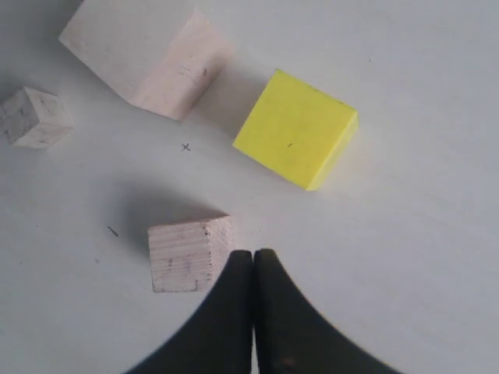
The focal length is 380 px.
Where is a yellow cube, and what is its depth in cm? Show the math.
Position in the image: (297, 130)
Endpoints: (273, 170), (320, 92)
Span in the image = √((320 − 273)² + (170 − 92)²) = 91 px
Actual span ≈ 5.8 cm
Depth = focal length × actual span / span in the image = 380 × 5.8 / 91 = 24.2 cm
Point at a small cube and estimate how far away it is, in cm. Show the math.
Position in the image: (189, 252)
Endpoints: (188, 222), (196, 291)
Span in the image = √((196 − 188)² + (291 − 222)²) = 69 px
Actual span ≈ 5.0 cm
Depth = focal length × actual span / span in the image = 380 × 5.0 / 69 = 27.5 cm
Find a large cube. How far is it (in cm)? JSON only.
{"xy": [158, 52], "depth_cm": 25.9}
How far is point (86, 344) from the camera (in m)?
0.364
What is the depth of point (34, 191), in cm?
39.0
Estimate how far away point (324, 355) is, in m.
0.064
